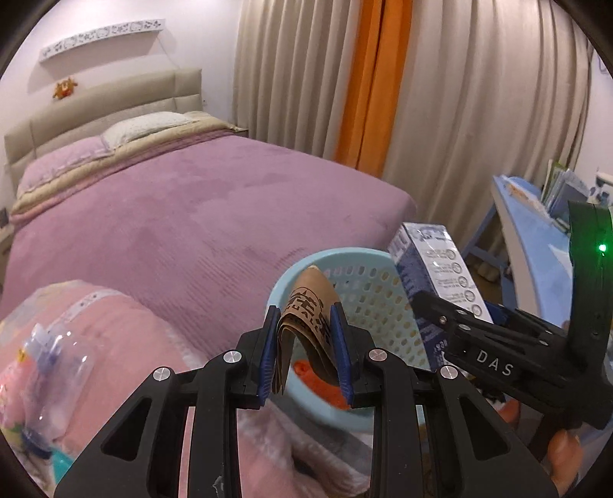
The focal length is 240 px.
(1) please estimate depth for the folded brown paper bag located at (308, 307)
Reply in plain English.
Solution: In this image, the depth of the folded brown paper bag located at (308, 307) is roughly 11.1 cm.
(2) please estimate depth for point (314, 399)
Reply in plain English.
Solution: In this image, the depth of point (314, 399) is roughly 18.3 cm.
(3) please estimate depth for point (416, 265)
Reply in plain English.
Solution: In this image, the depth of point (416, 265) is roughly 17.0 cm.
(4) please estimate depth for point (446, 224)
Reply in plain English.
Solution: In this image, the depth of point (446, 224) is roughly 150.4 cm.
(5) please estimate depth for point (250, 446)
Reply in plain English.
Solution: In this image, the depth of point (250, 446) is roughly 13.3 cm.
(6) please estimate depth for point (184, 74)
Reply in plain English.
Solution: In this image, the depth of point (184, 74) is roughly 143.8 cm.
